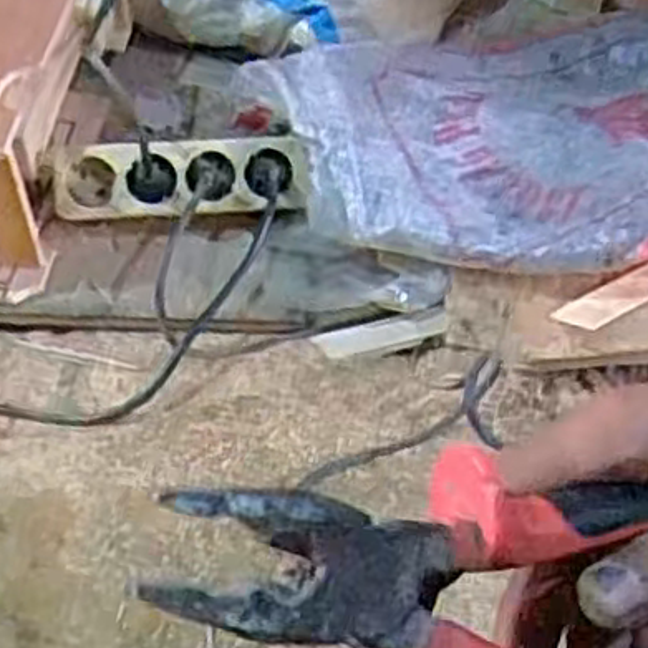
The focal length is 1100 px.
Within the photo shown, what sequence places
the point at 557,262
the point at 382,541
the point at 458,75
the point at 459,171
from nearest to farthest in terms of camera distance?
1. the point at 382,541
2. the point at 557,262
3. the point at 459,171
4. the point at 458,75

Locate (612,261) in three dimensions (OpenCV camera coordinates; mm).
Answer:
(198, -43, 737)

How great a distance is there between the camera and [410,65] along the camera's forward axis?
0.965m

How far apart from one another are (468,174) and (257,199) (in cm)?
16.6

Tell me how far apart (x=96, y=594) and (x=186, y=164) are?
13.42 inches

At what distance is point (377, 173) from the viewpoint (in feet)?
2.725

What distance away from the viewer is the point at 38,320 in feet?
2.746

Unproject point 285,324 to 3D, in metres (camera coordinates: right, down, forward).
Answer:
(-0.027, 0.000, 0.826)

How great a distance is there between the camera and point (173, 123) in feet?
3.267

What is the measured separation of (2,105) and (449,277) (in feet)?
1.067

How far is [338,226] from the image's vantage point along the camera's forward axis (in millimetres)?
823

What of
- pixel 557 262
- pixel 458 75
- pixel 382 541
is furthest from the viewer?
pixel 458 75

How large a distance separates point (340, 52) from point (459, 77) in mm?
112

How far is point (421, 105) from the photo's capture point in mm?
921

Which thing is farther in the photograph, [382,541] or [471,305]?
[471,305]

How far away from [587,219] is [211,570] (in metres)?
0.344

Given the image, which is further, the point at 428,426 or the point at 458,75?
the point at 458,75

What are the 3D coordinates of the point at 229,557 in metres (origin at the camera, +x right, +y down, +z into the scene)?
(-0.057, 0.145, 0.687)

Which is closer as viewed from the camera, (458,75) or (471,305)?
(471,305)

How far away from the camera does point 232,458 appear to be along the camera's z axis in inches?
28.96

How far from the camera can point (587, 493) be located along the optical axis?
0.934 ft

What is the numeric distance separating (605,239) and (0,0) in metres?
0.480

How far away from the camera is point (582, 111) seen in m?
0.898
